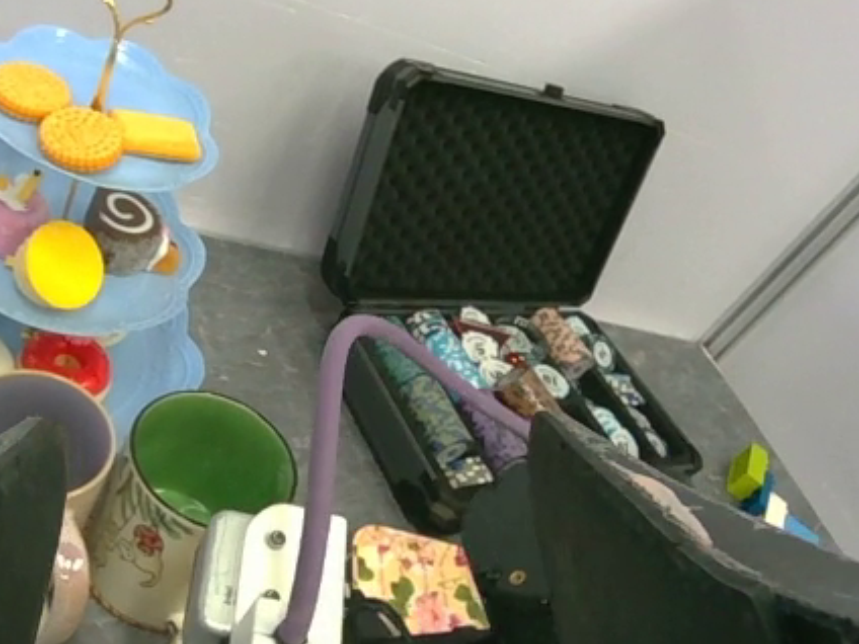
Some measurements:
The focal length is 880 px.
Input: If your gaze crosses the photo side to side and lands on the small beige cup at x=15, y=395 later than the green-lined mug at x=205, y=464, which edge is it heading toward, right or left?
Output: Left
Input: As the camera sees it, on which side, right or left, is the small beige cup at x=15, y=395 free to be touched without a sideways swipe also catching the green-lined mug at x=205, y=464?
Output: Left
